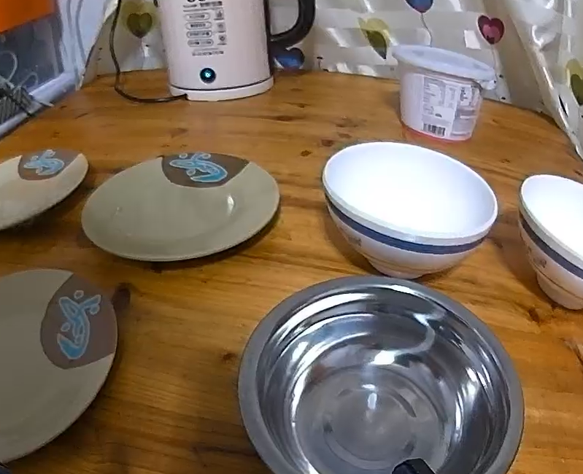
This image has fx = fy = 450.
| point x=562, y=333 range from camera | 26.0 centimeters |
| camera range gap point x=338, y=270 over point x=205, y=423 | 9.5 centimeters |
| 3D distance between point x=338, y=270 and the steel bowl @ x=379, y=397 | 10.1 centimeters |
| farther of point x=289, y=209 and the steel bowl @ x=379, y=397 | point x=289, y=209 |
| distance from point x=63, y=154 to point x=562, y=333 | 46.2 centimeters |
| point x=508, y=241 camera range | 33.6 centimeters |
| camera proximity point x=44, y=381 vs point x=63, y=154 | point x=44, y=381 |
